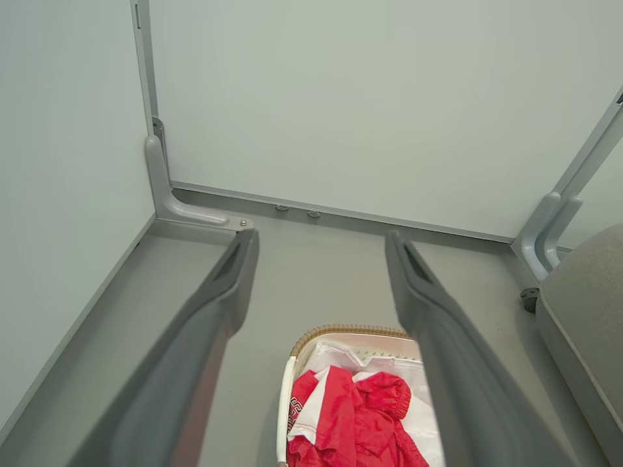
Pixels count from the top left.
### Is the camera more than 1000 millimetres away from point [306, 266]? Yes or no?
No.

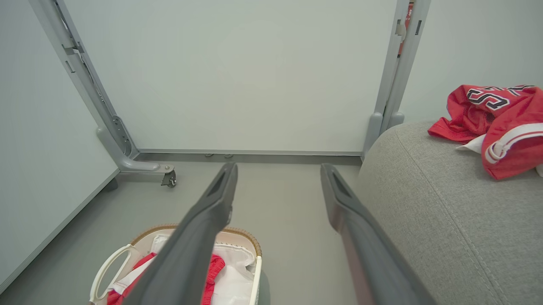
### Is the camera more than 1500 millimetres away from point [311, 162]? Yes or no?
No.

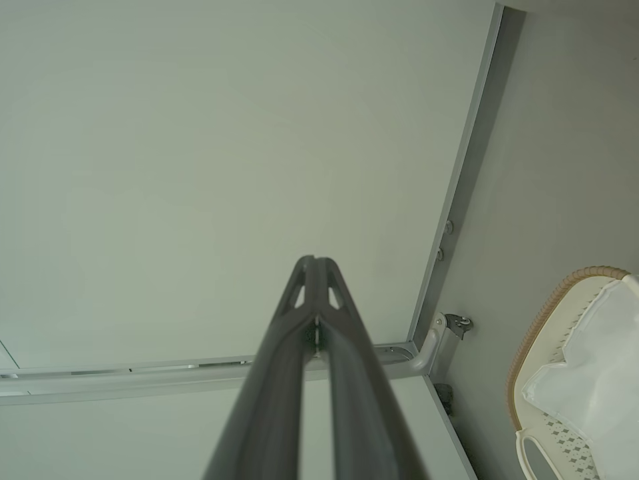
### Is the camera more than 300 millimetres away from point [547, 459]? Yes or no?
Yes.

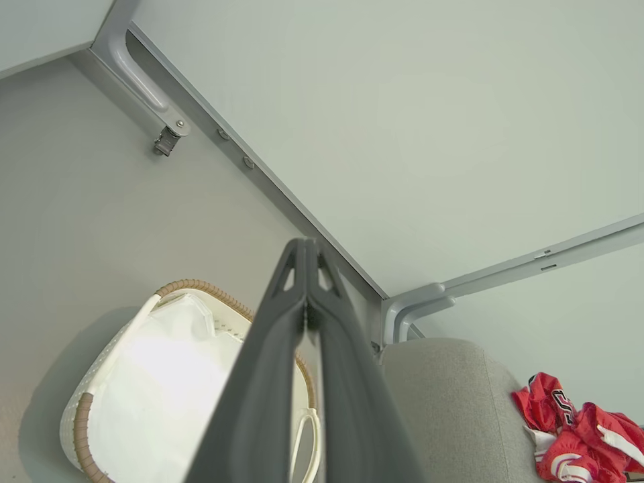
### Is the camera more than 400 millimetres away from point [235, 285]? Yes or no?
Yes.

